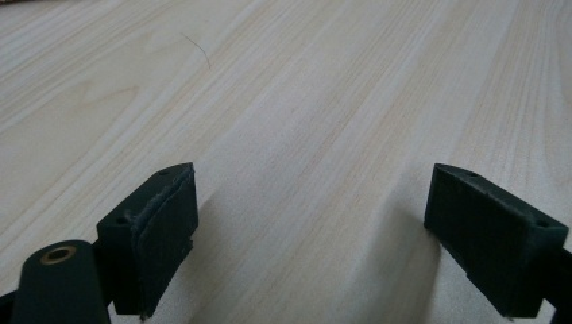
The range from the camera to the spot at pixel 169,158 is 12 centimetres.
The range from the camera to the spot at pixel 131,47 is 14 centimetres.
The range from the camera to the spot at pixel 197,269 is 10 centimetres.
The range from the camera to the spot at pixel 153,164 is 11 centimetres.
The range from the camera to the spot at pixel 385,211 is 11 centimetres.
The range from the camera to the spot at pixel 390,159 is 12 centimetres.
